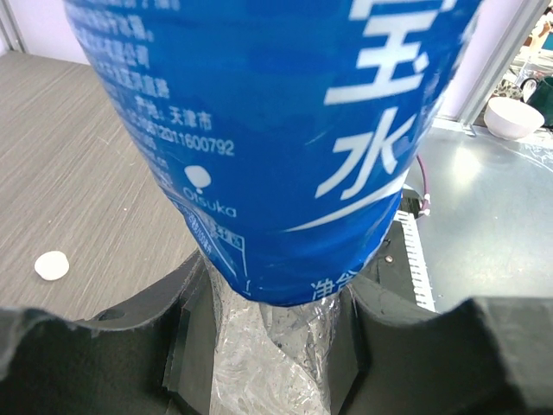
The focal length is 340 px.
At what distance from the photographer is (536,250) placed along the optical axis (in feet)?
1.68

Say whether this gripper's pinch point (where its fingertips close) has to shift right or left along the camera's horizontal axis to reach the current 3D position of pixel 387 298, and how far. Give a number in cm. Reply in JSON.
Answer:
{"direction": "right", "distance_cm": 3.2}

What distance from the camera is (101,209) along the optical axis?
0.46m

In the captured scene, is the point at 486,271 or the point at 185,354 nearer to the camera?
the point at 185,354

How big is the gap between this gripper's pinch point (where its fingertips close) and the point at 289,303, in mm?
65

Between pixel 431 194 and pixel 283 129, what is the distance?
0.58m

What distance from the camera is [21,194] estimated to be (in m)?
0.46

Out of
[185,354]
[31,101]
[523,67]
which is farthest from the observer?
[523,67]

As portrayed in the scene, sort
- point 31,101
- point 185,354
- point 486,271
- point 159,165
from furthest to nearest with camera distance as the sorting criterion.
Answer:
point 31,101
point 486,271
point 185,354
point 159,165

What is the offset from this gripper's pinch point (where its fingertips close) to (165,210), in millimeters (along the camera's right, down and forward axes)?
(-152, -17, 321)

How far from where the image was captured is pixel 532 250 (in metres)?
0.51

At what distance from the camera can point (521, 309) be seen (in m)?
0.04

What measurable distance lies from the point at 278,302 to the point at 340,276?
0.02 meters

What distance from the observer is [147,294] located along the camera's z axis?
8.9 centimetres

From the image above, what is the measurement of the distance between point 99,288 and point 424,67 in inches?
16.28

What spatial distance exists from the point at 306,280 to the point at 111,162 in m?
0.52

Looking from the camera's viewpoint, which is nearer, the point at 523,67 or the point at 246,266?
the point at 246,266

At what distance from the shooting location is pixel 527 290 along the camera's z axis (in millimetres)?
456

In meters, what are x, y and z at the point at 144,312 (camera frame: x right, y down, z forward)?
(-0.029, 0.023, 0.075)

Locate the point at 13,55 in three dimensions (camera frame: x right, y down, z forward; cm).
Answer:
(-54.9, -32.0, 69.9)

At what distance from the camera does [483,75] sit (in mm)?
678

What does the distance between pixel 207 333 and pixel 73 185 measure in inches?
18.21

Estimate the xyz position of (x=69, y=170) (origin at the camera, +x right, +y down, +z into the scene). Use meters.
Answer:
(-0.307, -0.057, 0.497)

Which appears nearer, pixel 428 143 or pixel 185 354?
pixel 185 354

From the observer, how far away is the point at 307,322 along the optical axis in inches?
4.30

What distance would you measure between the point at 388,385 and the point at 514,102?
88.9 centimetres

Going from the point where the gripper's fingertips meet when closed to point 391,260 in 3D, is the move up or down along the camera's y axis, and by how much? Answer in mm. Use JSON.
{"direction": "down", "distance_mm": 51}
